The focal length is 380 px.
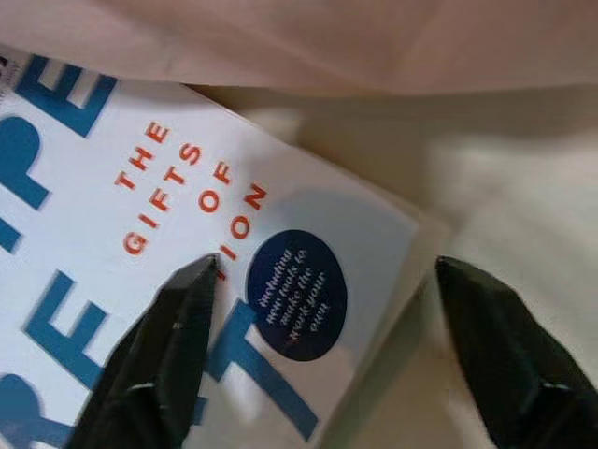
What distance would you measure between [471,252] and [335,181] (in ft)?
0.149

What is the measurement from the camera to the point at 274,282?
0.330 feet

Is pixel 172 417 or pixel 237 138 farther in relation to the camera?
pixel 237 138

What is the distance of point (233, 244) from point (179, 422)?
0.046 metres

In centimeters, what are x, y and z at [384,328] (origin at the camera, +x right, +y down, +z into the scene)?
(2.1, 2.8, 9.5)

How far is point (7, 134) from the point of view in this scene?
12.3cm

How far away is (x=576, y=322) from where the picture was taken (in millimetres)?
101

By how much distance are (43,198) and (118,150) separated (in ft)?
0.098

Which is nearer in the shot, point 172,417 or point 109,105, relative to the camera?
point 172,417

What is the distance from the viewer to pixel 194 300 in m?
0.091

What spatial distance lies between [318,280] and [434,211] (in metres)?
0.036

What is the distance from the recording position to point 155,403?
0.226ft

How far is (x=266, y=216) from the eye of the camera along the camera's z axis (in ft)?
0.337

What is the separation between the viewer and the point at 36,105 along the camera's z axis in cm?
12.2

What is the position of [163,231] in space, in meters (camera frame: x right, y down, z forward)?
(-0.040, 0.004, 0.111)

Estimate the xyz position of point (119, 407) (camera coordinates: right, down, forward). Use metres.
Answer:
(-0.031, 0.032, 0.063)

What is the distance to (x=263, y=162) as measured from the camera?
103 mm

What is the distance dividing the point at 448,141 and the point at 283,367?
7.2cm

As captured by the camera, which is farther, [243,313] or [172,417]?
[243,313]

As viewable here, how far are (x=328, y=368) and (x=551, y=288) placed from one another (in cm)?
6.5

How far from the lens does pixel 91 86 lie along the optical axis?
4.64 inches
